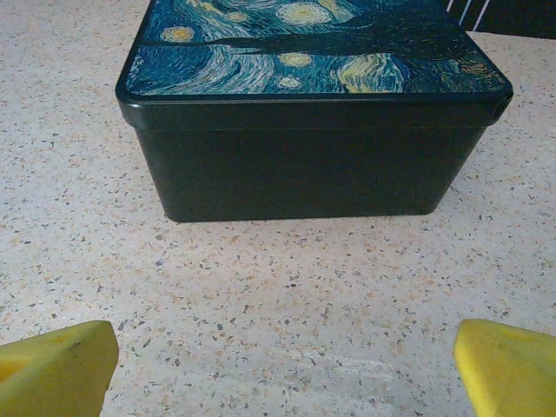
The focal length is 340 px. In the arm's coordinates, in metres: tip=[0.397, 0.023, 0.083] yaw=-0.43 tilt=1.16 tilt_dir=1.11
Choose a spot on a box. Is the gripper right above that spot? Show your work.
Box: at (271, 109)
Spot straight below the gripper: (274, 397)
Error right in the image ~ -0.006 m
Error up in the image ~ 0.089 m
Image right, in the arm's axes = (cos(yaw), sin(yaw)) = (cos(-0.43), sin(-0.43)) = (0.909, -0.417)
Image up, in the arm's axes = (-sin(yaw), cos(yaw)) = (0.417, 0.909)
Move = error right * image right + error up * image up = -0.006 * (0.909, -0.417) + 0.089 * (0.417, 0.909) = (0.032, 0.083) m
New position = tip + move = (0.397, 0.023) + (0.032, 0.083) = (0.429, 0.106) m
Length of the move = sqrt(0.032**2 + 0.083**2) = 0.089 m
Lined up (within 0.02 m)? 0.089 >= 0.02, so no
